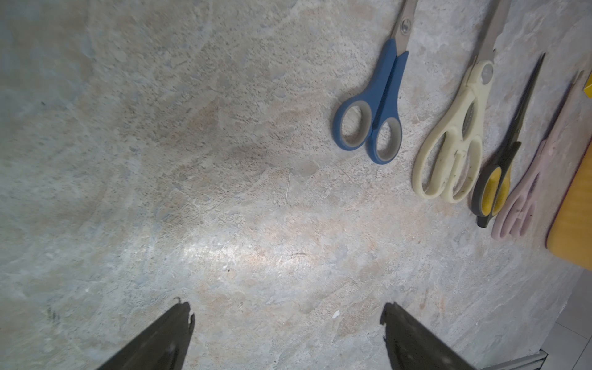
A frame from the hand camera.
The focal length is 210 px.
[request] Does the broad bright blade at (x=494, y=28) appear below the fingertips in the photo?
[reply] No.
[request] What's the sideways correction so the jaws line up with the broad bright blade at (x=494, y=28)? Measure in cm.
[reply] Right: 17.9 centimetres.
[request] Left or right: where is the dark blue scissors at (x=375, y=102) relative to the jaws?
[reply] Right.
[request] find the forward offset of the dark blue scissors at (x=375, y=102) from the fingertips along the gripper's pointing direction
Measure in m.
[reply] 0.101 metres.
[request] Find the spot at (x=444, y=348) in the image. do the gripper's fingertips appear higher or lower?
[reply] Higher.
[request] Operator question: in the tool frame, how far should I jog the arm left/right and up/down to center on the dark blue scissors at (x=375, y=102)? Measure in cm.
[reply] Right: 6.4 centimetres, up: 7.6 centimetres.
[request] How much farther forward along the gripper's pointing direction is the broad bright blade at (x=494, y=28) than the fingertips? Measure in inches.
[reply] 6.3 inches.
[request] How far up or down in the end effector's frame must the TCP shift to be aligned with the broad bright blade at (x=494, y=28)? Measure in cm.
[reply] Up: 12.6 centimetres.
